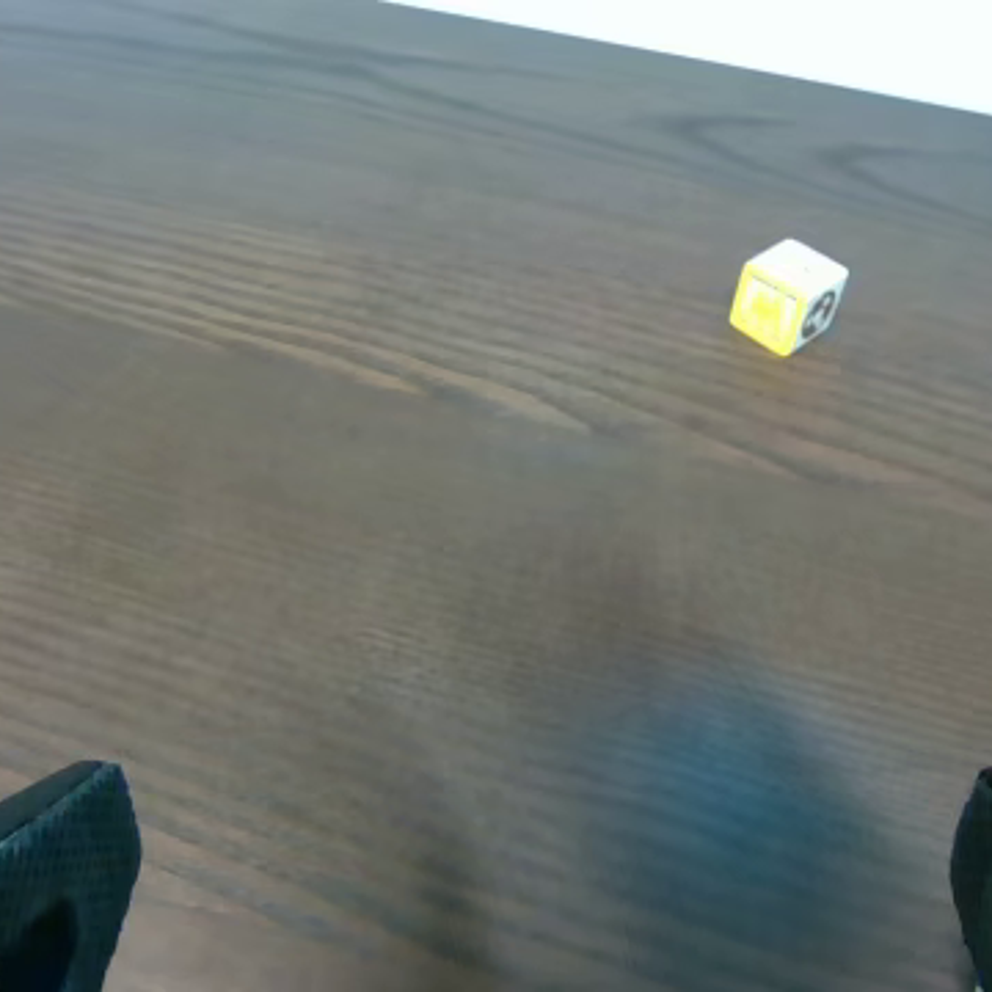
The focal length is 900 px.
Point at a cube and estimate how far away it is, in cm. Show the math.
Pixel: (792, 279)
Endpoints: (763, 343), (810, 249)
Apparent span = sqrt((810 - 763)^2 + (343 - 249)^2) = 105 px
Physical span ≈ 4.1 cm
Distance from the camera = focal length * physical span / apparent span = 900 * 4.1 / 105 = 35.1 cm
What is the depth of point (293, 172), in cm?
41.7
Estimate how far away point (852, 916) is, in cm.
21.5
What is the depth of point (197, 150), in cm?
42.2
